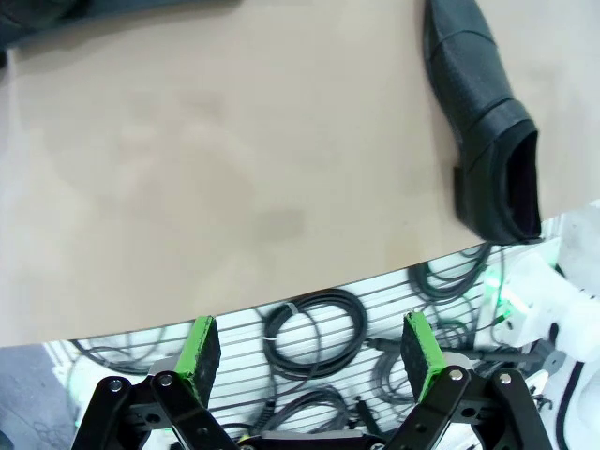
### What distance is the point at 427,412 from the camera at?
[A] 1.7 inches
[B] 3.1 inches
[B]

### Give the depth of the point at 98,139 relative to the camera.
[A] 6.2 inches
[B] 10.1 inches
[B]

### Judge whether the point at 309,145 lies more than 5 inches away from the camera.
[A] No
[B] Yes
[B]

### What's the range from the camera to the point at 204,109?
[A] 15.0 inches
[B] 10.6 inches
[B]

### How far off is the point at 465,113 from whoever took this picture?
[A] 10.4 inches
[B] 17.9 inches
[A]

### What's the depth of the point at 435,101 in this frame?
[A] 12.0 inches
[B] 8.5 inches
[A]

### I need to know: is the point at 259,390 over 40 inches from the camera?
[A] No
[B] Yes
[A]

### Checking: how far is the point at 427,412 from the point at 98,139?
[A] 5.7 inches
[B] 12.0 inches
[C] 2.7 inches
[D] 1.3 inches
[B]

